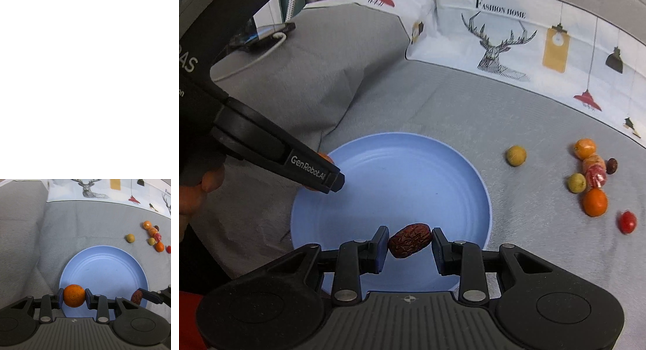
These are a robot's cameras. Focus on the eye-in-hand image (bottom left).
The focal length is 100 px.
Operator: How far is the orange at x=74, y=295 located from the blue plate at x=103, y=271 in cm?
Robot: 11.1
Operator: What's the camera's distance to the orange at x=74, y=295 in cm?
Robot: 12.6
Operator: Distance of the spot at pixel x=13, y=193 relative to the spot at pixel x=132, y=253 in cm?
Robot: 35.1
Operator: Estimate how far the spot at pixel x=39, y=301 lies from the spot at pixel x=143, y=259 in the physical scene. [cm]
Robot: 27.6
Operator: Going by depth from the camera, is the spot at pixel x=39, y=301 the nearer one relative to the blue plate at x=103, y=271? (Y/N)
Robot: Y
Operator: Let me know the depth of the spot at pixel x=30, y=249. [cm]
Robot: 15.1
